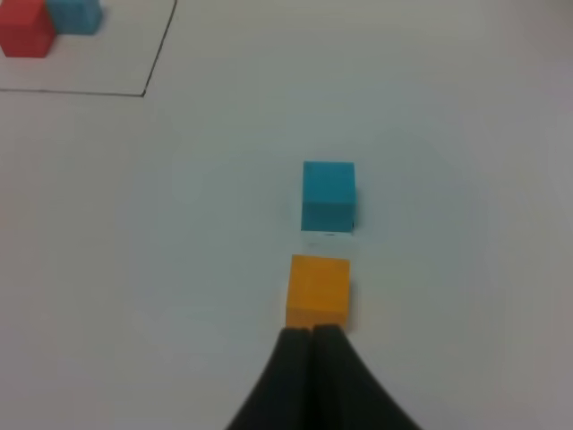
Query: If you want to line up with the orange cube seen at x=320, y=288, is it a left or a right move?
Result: right
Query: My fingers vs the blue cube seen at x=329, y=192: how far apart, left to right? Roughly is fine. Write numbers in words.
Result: right: four centimetres
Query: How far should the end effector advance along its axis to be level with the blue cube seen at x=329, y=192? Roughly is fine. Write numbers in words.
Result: twenty-eight centimetres
